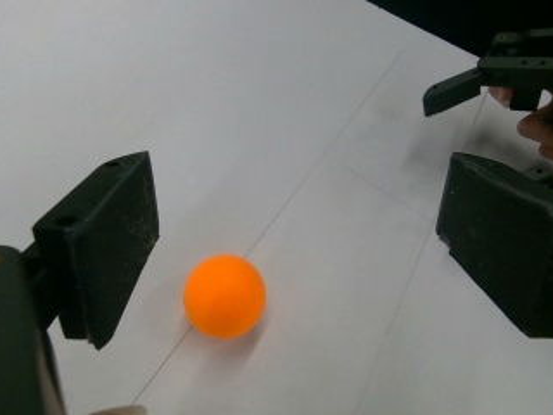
So how far away from us is the orange ball at (225, 296) in this picture? Answer: 16.7 centimetres
Estimate the real-world distance between the orange ball at (225, 296) and the surface at (152, 21). Answer: 27.3 centimetres
Using depth, how far is the surface at (206, 185) from the surface at (396, 18)? Answer: 32.3 centimetres
Does the surface at (515, 351) lie beyond 10 centimetres of the camera? Write 1 for yes and 0 for no. Answer: 1
In this picture, how far from the camera is the surface at (396, 18)? Answer: 42.0 centimetres
How far away does the surface at (438, 241) sit from the point where this was shot? Answer: 25.9 centimetres
Compare the surface at (206, 185) with the surface at (135, 317): which one is closer to the camera? Answer: the surface at (135, 317)
